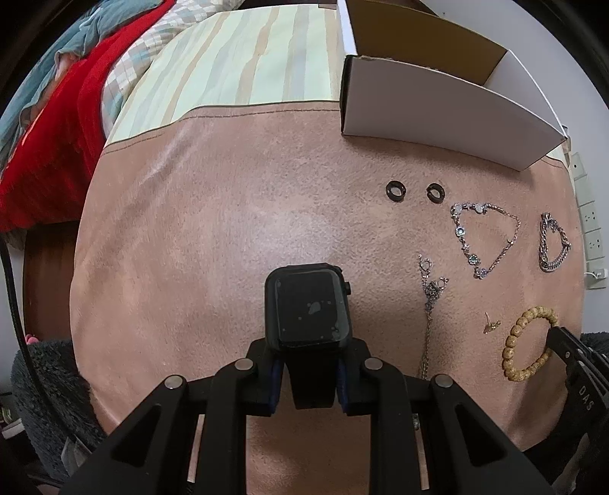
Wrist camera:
required jaw opening for the black smartwatch (centimetres)	3.2
Euclidean the white cardboard box at column 421, row 78–the black smartwatch at column 307, row 322 (centimetres)	14.4
the white cardboard box camera distance (centimetres)	9.2
